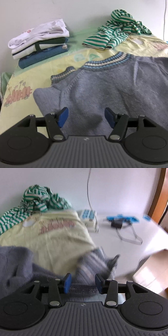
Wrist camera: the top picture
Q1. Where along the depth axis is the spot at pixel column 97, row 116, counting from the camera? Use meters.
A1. 0.172m.

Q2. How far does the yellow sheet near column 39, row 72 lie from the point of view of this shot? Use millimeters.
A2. 312mm.

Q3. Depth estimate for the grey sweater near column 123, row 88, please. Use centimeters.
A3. 20.2cm.

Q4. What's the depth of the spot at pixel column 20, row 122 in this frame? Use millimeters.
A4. 72mm.

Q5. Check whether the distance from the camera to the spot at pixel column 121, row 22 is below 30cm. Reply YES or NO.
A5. NO.

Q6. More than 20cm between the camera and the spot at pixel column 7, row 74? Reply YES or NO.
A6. YES.

